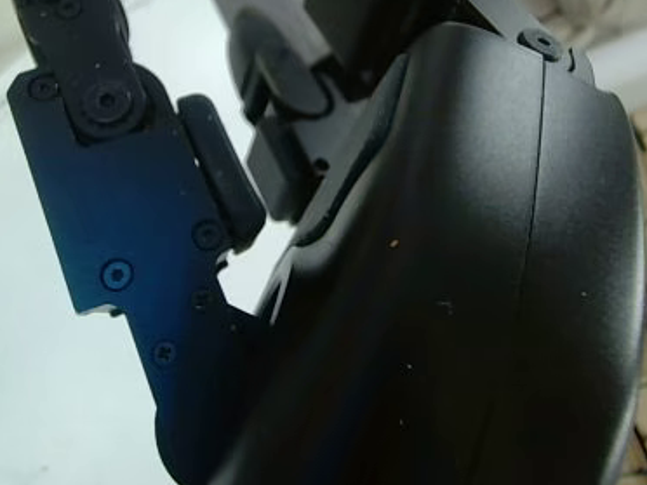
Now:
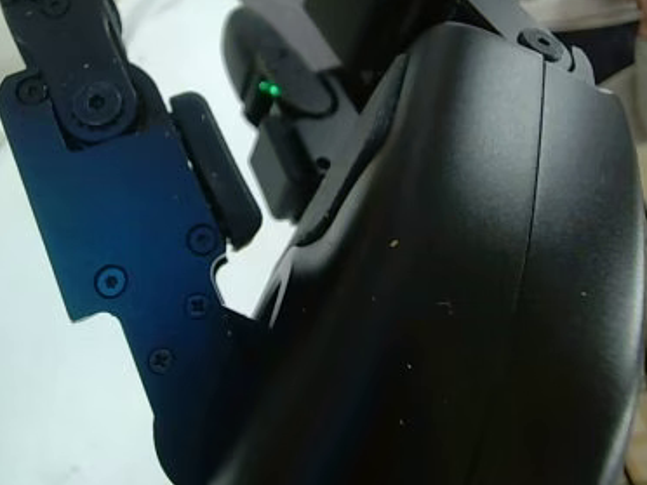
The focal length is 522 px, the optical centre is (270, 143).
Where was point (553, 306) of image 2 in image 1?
on the gripper
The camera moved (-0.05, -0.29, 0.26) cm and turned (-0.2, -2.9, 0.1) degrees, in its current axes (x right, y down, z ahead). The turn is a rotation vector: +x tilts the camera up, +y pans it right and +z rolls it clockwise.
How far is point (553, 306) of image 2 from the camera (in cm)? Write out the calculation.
In image 1: it moves with the camera, so can't triangulate
Depth ~ 5.7 cm
